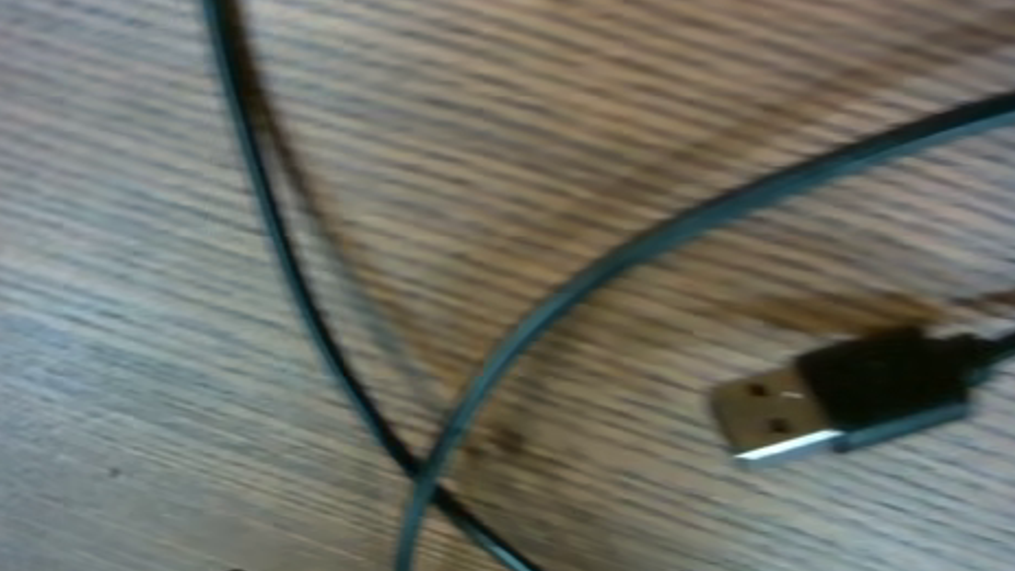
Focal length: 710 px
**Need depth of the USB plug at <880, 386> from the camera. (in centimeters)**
Approx. 8.9 centimeters

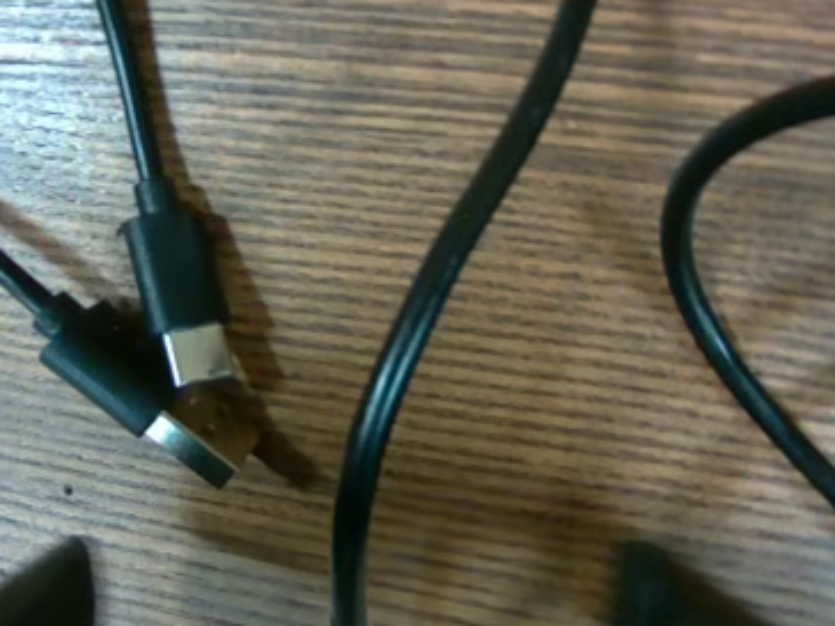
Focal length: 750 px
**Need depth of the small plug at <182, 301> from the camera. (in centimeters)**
Approx. 9.6 centimeters

